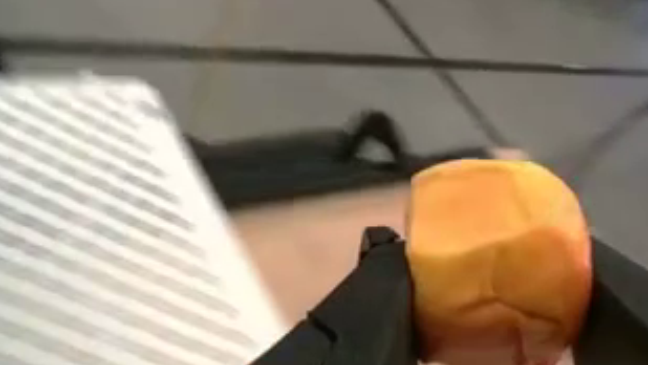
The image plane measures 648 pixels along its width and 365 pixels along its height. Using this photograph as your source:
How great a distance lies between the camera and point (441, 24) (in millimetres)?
3251

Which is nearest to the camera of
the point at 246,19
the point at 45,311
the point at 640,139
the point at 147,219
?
the point at 45,311

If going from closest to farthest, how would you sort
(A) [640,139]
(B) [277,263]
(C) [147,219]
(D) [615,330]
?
1. (D) [615,330]
2. (C) [147,219]
3. (B) [277,263]
4. (A) [640,139]

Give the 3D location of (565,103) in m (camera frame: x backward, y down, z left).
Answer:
(-3.332, -0.402, -1.238)

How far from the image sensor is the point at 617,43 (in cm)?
455.5

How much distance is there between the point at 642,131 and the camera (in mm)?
3419

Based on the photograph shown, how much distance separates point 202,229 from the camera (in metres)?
0.328

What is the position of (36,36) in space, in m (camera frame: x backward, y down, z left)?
(-1.914, -0.390, 0.749)

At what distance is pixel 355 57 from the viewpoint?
8.711 feet

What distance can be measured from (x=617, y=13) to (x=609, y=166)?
2.584m

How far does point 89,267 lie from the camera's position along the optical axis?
0.945 feet

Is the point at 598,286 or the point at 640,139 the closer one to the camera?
the point at 598,286

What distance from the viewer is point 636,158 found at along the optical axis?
3.115 m

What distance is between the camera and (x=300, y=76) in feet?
7.785

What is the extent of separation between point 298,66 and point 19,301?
2.199m

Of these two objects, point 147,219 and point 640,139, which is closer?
point 147,219

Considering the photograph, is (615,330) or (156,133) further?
(156,133)

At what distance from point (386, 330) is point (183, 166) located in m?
0.286

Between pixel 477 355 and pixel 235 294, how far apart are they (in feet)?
0.742

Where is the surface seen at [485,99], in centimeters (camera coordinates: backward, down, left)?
(-293.3, -36.7, -71.9)

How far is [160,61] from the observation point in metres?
2.075

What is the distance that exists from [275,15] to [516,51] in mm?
1507

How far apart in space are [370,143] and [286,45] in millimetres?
1856
